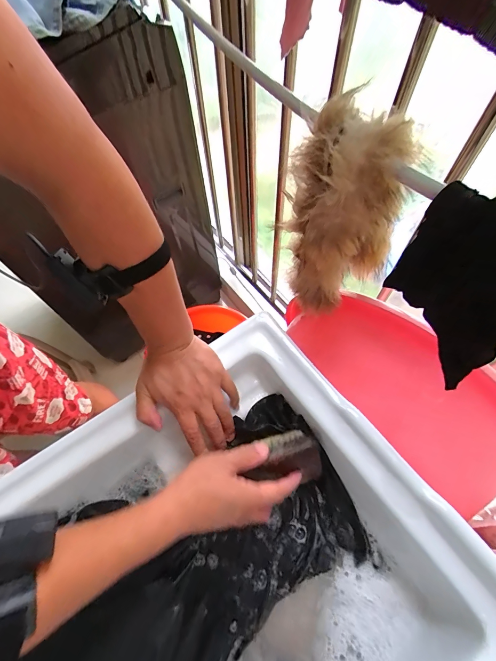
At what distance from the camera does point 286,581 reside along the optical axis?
0.393 metres

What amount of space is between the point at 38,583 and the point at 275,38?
2.803ft

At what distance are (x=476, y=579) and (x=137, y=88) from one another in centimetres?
131.5

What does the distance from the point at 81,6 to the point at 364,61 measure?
48.3 centimetres

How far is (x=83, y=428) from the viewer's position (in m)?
0.413

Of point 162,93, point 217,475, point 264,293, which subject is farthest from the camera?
point 264,293

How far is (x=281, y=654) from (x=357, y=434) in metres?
0.267

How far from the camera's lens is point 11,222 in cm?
67.1

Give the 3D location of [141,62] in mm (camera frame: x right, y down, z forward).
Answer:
(-300, -757, 889)

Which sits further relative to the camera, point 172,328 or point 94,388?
point 94,388

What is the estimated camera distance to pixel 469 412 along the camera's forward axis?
427mm

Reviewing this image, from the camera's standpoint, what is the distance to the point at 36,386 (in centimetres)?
56.7

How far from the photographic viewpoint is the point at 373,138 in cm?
30.5

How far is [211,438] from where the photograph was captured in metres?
0.418

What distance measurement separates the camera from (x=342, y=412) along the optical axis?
0.406m

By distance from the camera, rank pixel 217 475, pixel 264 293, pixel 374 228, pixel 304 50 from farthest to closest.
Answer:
1. pixel 264 293
2. pixel 304 50
3. pixel 374 228
4. pixel 217 475

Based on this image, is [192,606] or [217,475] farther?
[192,606]

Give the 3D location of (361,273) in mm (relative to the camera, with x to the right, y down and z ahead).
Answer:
(169, -85, 467)

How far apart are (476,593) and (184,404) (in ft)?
1.171

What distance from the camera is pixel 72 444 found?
16.03 inches

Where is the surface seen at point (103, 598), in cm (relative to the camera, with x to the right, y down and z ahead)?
(-16.9, 31.5, 37.0)

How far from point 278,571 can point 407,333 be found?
35.8 cm
